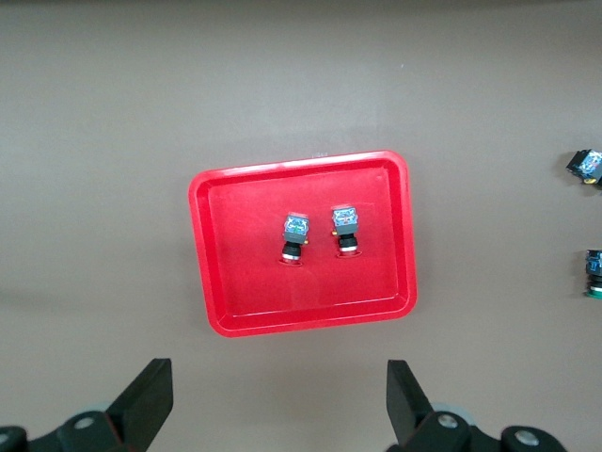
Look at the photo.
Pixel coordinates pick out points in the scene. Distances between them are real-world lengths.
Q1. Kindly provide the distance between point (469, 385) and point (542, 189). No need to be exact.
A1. It's about 35 centimetres.

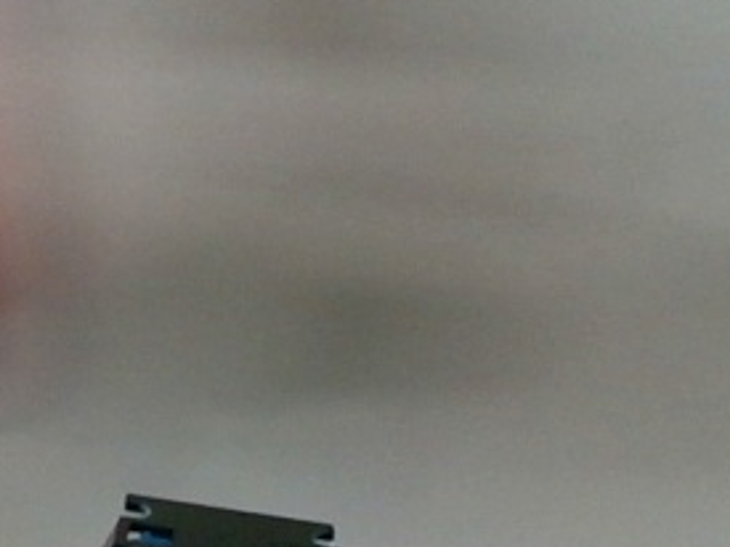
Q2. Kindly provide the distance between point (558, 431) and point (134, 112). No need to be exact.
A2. It's about 16 centimetres.

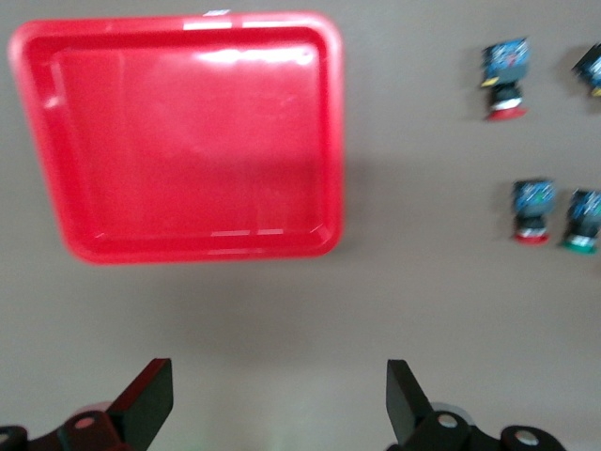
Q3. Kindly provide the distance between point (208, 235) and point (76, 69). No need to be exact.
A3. It's about 23 centimetres.

